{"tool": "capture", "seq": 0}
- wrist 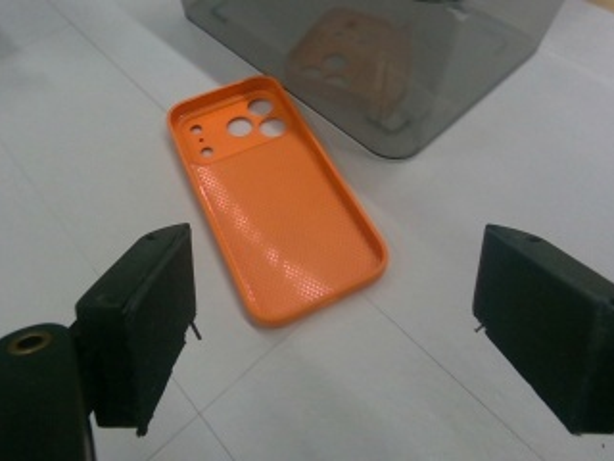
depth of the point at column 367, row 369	0.19 meters
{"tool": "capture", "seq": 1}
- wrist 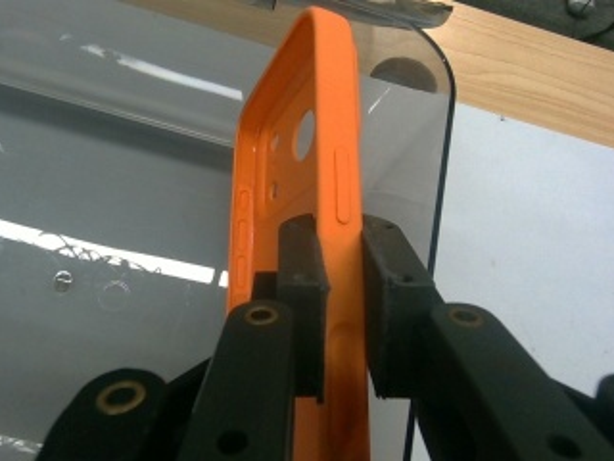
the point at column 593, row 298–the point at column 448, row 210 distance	0.09 meters
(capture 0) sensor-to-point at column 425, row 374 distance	0.19 meters
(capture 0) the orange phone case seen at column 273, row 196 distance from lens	0.24 meters
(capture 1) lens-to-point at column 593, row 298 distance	0.22 meters
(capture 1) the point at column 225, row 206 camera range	0.19 meters
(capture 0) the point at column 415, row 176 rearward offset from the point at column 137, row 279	0.17 meters
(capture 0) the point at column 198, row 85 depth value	0.29 meters
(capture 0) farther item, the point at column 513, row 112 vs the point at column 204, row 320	the point at column 513, row 112
